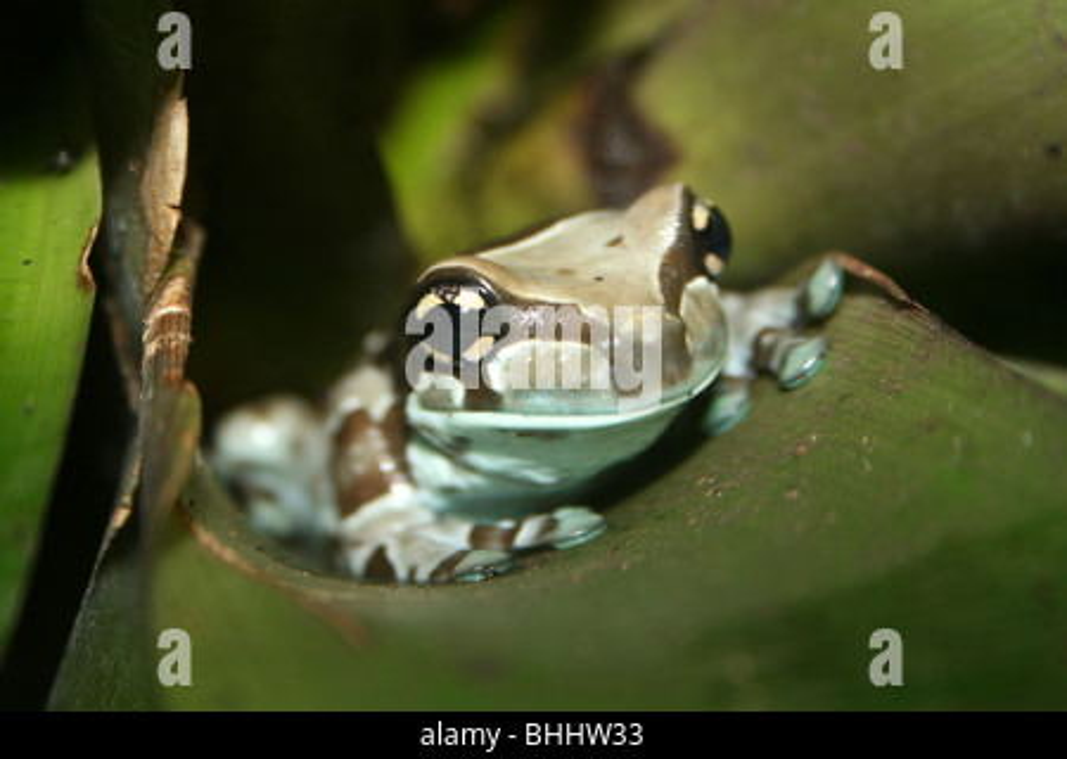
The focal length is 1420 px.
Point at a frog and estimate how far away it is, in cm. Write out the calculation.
Location: (520, 392)
Endpoints: (250, 520), (828, 254)
Span in the image = √((828 - 250)² + (520 - 254)²) = 636 px
Actual span ≈ 4.7 cm
Depth = focal length × actual span / span in the image = 1420 × 4.7 / 636 = 10.5 cm
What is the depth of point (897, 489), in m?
0.080
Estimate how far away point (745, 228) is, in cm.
11.3
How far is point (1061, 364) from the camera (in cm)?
10.2
